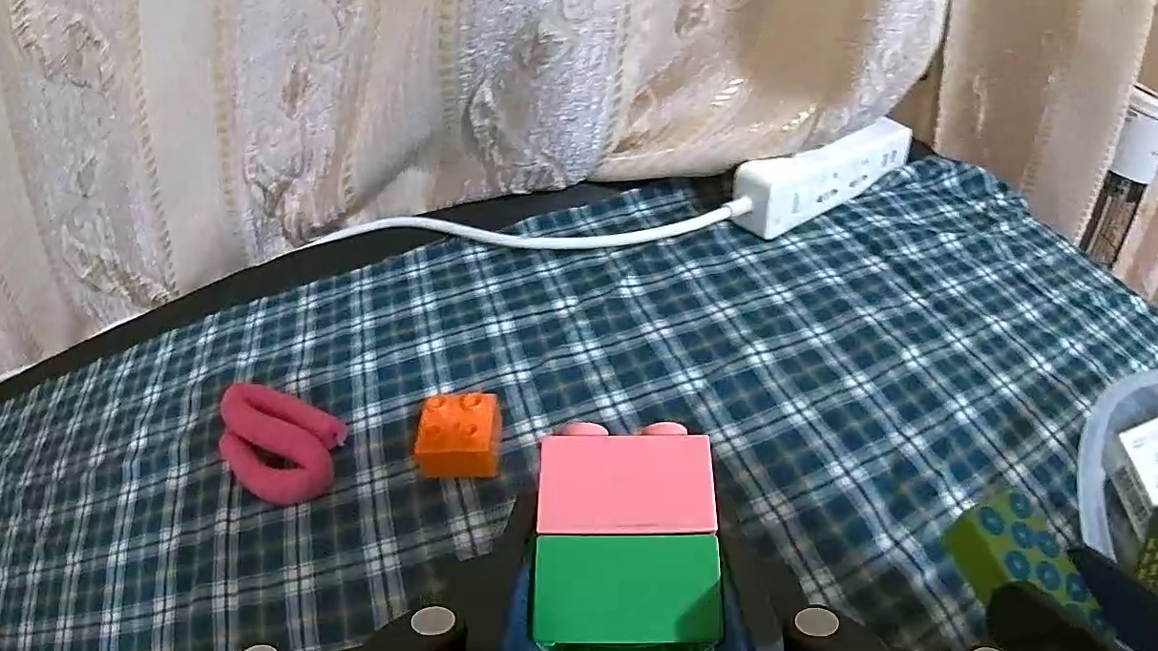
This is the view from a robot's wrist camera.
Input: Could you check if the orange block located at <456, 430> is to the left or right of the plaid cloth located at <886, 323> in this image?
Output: left
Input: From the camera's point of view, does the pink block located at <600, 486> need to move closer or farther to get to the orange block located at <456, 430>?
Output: farther
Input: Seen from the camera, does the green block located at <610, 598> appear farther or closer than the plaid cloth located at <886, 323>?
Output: closer
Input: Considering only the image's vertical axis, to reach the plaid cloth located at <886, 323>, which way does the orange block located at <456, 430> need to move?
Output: up
